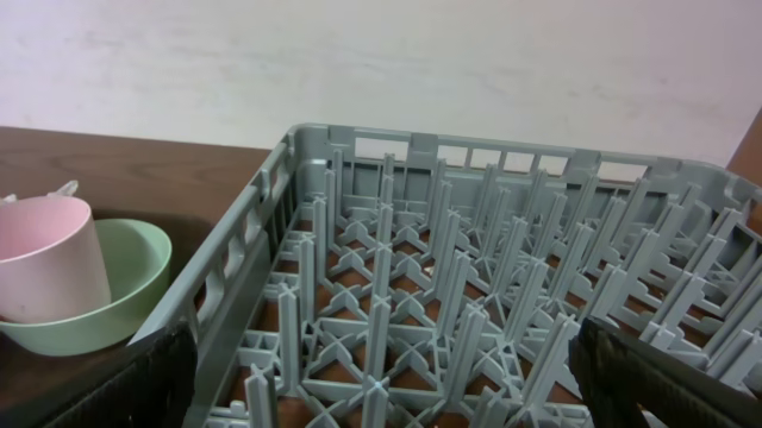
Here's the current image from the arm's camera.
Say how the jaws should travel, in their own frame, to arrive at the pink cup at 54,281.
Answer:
20.3 centimetres left; 6.7 centimetres down; 12.6 centimetres forward
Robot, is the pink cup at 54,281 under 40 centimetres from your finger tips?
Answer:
yes
